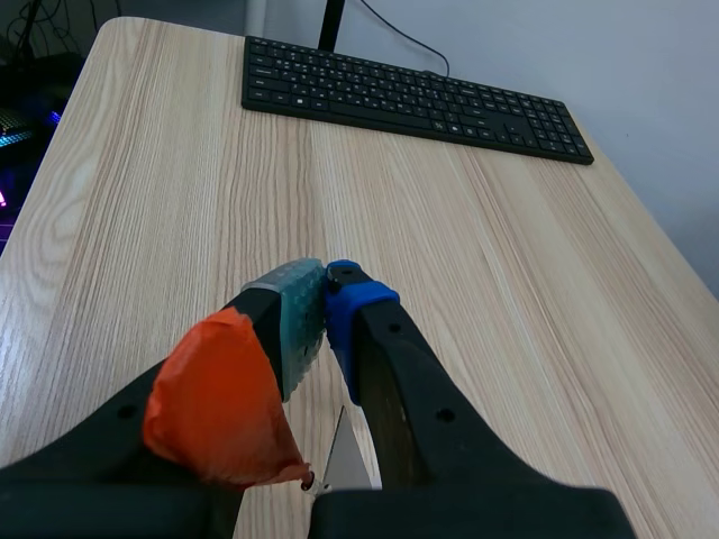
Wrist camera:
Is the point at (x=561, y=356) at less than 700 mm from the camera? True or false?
True

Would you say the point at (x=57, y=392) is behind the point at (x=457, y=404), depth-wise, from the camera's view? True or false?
True

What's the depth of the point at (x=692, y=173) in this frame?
594 mm

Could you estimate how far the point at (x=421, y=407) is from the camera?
68 mm

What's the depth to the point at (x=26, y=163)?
661 mm

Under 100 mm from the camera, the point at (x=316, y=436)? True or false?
False

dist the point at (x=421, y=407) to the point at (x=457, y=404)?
6 mm

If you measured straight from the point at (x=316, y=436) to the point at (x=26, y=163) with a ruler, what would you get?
691 mm

